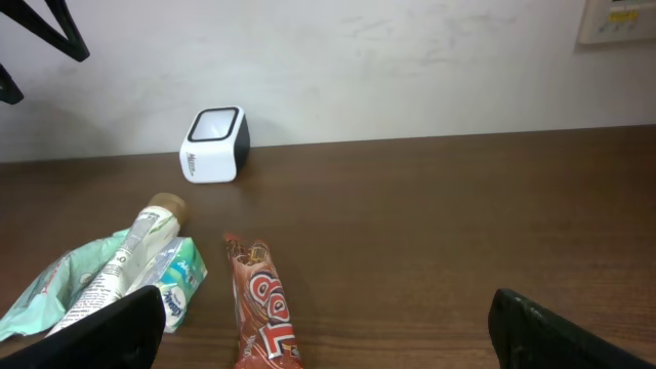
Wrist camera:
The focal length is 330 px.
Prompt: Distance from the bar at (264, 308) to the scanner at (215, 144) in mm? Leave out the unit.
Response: 313

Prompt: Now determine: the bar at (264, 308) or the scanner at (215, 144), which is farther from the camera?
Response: scanner

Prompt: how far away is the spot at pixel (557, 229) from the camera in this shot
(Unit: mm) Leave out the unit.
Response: 358

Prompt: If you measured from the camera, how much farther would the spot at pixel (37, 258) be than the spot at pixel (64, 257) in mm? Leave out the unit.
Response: 88

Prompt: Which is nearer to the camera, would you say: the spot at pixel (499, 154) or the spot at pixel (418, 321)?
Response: spot at pixel (418, 321)

